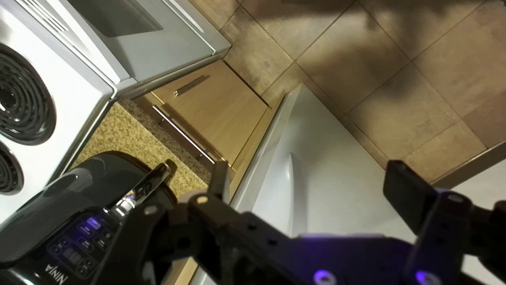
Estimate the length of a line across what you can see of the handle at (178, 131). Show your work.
Physical span ≈ 20.0 cm
Edge pixels: (151, 106), (210, 161)
Span in the image = √((210 - 151)² + (161 - 106)²) = 81 px
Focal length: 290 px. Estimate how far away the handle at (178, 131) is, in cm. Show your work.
Distance from the camera = focal length × physical span / span in the image = 290 × 20.0 / 81 = 71.6 cm
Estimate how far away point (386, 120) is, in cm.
131.9
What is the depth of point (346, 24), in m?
1.22
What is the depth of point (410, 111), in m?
1.28
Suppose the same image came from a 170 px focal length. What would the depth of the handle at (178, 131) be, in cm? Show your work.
Distance from the camera = focal length × physical span / span in the image = 170 × 20.0 / 81 = 42.0 cm
